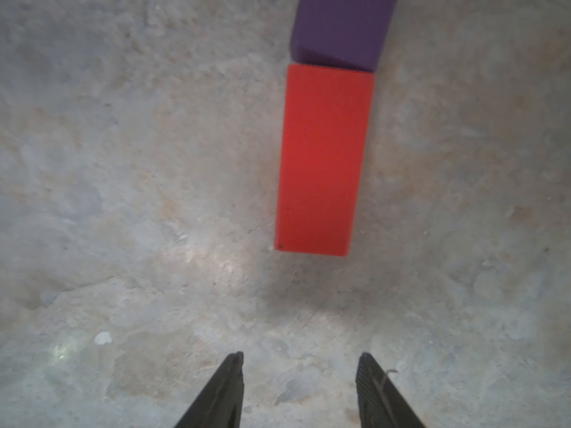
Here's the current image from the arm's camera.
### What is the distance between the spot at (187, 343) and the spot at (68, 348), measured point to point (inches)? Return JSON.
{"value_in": 2.4}

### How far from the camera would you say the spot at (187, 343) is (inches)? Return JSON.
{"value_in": 4.8}

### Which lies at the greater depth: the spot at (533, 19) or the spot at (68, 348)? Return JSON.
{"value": "spot at (68, 348)"}

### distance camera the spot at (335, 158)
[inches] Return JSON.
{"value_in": 3.4}

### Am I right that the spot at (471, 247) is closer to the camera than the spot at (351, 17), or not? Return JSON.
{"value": false}

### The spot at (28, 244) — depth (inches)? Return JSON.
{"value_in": 4.6}

